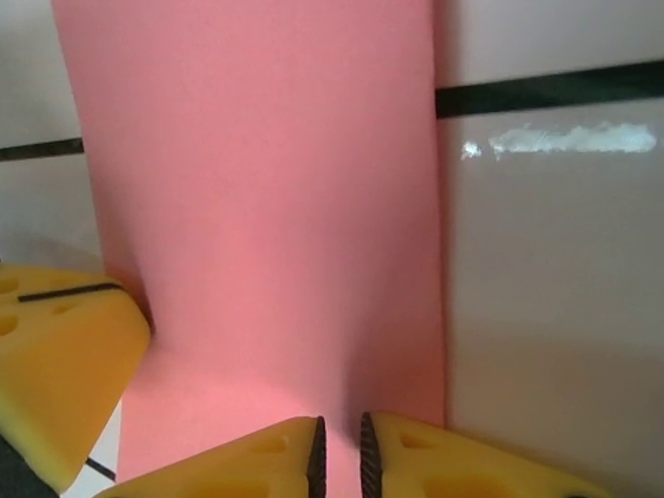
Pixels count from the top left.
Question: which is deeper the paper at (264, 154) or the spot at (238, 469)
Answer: It would be the paper at (264, 154).

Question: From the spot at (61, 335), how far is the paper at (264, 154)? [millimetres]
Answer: About 58 mm apart.

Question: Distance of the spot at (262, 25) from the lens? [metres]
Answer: 0.088 m from the camera.

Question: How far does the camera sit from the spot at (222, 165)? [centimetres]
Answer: Roughly 10.3 cm from the viewpoint.

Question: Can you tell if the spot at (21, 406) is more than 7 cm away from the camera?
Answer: yep

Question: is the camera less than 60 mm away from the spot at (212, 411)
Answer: nope

